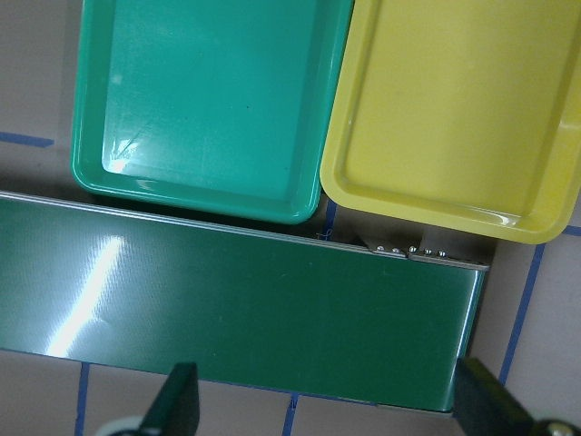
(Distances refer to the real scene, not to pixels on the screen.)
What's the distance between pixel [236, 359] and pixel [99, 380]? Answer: 19.4 cm
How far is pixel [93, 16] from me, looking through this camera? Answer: 40.1 cm
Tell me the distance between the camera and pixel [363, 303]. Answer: 40.3 cm
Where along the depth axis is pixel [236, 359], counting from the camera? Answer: 41.0 cm
